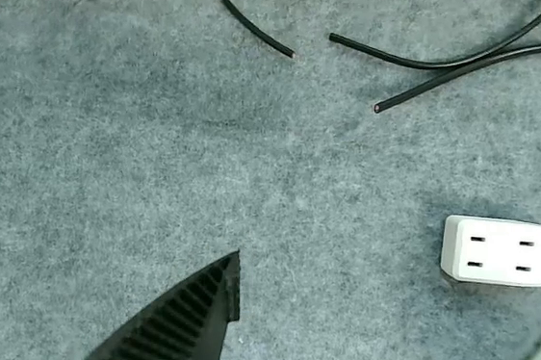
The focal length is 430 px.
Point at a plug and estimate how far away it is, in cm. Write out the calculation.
Pixel: (493, 251)
Edges: (501, 284), (507, 219)
Span in the image = √((507 − 501)² + (284 − 219)²) = 65 px
Actual span ≈ 3.0 cm
Depth = focal length × actual span ÷ span in the image = 430 × 3.0 ÷ 65 = 19.8 cm
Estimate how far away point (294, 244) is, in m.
0.232
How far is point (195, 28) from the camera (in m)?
0.240
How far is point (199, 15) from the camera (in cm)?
24.0
